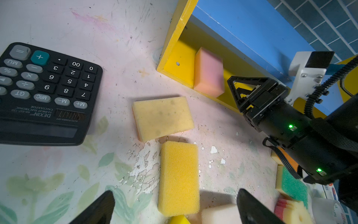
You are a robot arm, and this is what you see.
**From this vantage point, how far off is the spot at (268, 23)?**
About 26.1 cm.

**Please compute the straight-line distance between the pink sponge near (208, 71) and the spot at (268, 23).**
That's roughly 14.5 cm.

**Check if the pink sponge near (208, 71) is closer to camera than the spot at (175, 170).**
No.

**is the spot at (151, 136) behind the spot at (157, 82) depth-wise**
No.

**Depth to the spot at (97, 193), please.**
It's roughly 18.9 cm from the lens.

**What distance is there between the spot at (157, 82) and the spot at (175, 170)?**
My estimate is 17.7 cm.

